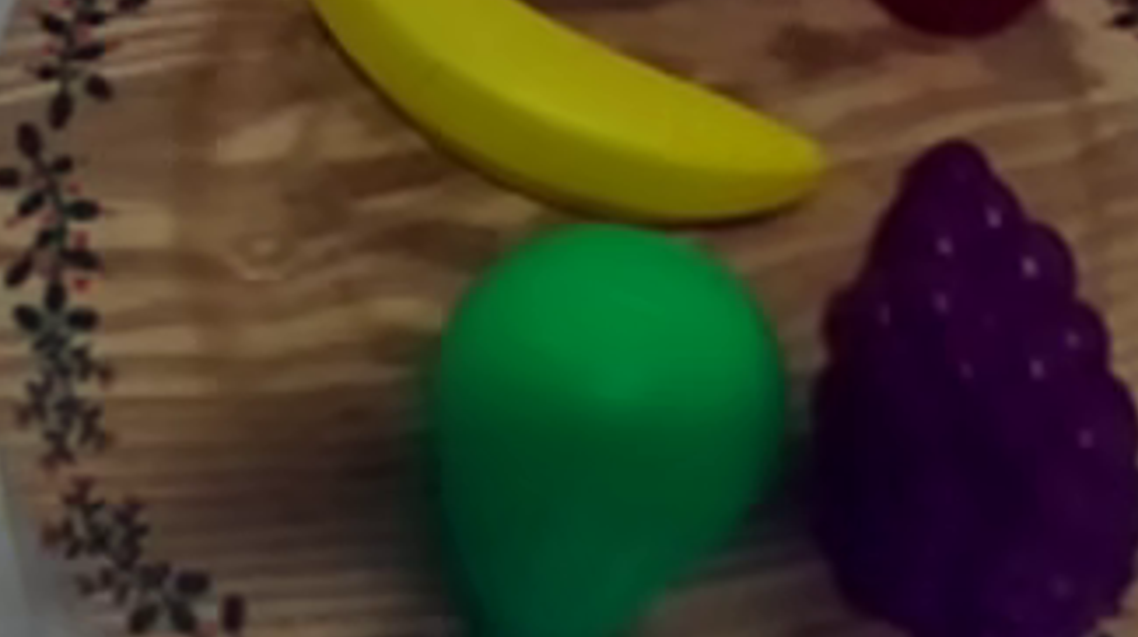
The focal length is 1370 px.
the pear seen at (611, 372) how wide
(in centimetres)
6.2
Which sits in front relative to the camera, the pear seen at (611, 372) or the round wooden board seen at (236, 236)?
pear
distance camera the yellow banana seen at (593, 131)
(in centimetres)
25.2
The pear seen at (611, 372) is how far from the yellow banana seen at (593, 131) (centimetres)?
5.6
